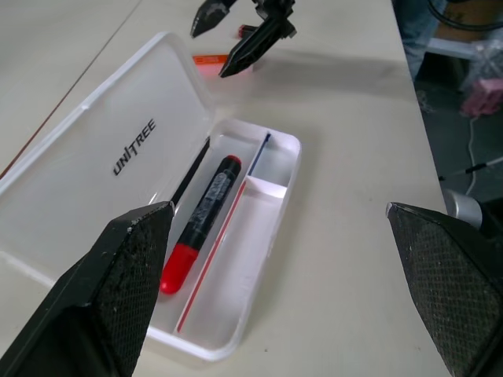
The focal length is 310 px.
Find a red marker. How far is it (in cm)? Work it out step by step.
Pixel: (200, 223)
Endpoints: (189, 219), (210, 230)
Apparent size = sqrt((210 - 189)**2 + (230 - 219)**2) = 24 px
Real size ~ 1.7 cm
Distance = focal length * real size / apparent size = 310 * 1.7 / 24 = 22.0 cm
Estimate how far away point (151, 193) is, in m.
0.234
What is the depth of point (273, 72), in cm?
37.4
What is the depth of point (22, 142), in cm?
28.7
